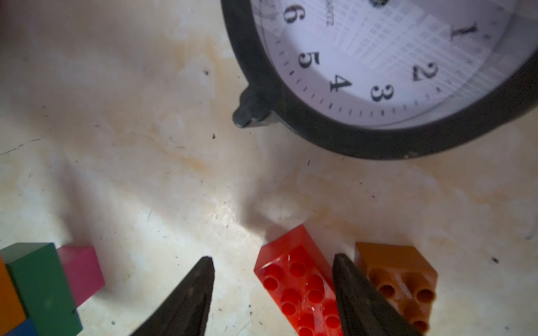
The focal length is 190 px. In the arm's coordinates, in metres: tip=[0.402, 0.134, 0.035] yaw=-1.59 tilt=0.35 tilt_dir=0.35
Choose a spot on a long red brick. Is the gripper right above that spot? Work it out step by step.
Long red brick: at (297, 282)
Going straight down, the gripper lands at: (272, 266)
Error right in the picture ≈ 0.013 m
Error up in the picture ≈ -0.007 m
Picture right, in the arm's axes = (cos(yaw), sin(yaw)) = (cos(-1.59), sin(-1.59)) = (-0.019, -1.000)
Picture up, in the arm's axes = (-sin(yaw), cos(yaw)) = (1.000, -0.019)
Move = error right × picture right + error up × picture up = 0.013 × (-0.019, -1.000) + (-0.007) × (1.000, -0.019) = (-0.007, -0.013) m
Target = tip + move = (0.402, 0.134) + (-0.007, -0.013) = (0.395, 0.121) m
Length of the move = √((-0.007)² + (-0.013)²) = 0.015 m
Lined up (within 0.02 m)? 0.015 < 0.02, so yes
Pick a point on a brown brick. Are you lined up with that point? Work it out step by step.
Brown brick: at (399, 276)
Going straight down, the gripper lands at: (272, 266)
Error right in the picture ≈ 0.061 m
Error up in the picture ≈ 0.002 m
Picture right, in the arm's axes = (cos(yaw), sin(yaw)) = (cos(-1.59), sin(-1.59)) = (-0.019, -1.000)
Picture up, in the arm's axes = (-sin(yaw), cos(yaw)) = (1.000, -0.019)
Move = error right × picture right + error up × picture up = 0.061 × (-0.019, -1.000) + 0.002 × (1.000, -0.019) = (0.001, -0.061) m
Target = tip + move = (0.402, 0.134) + (0.001, -0.061) = (0.403, 0.073) m
Length of the move = √(0.001² + (-0.061)²) = 0.061 m
Lined up (within 0.02 m)? 0.061 ≥ 0.02, so no
